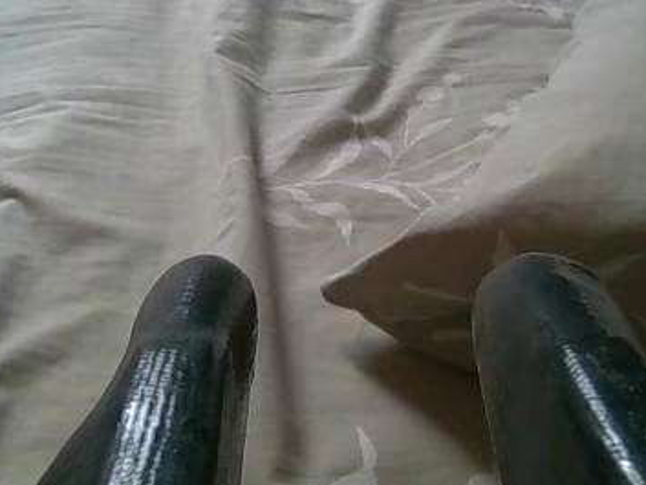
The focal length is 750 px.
### Need to know how much deeper the spot at (279, 163) is than the spot at (577, 66). In cm, please. Reply in plain English.
With the spot at (577, 66) set to zero depth, the spot at (279, 163) sits at 8 centimeters.

### Note to self: check how much farther the spot at (344, 46) is from the camera than the spot at (326, 438). In cm, please. Reply in plain English.
From the viewpoint, the spot at (344, 46) is farther than the spot at (326, 438) by approximately 20 centimeters.

### closer to camera: the spot at (205, 68) or the spot at (8, 304)? Reply in plain English.
The spot at (205, 68) and the spot at (8, 304) differ in depth, and the closer of them is the spot at (8, 304).

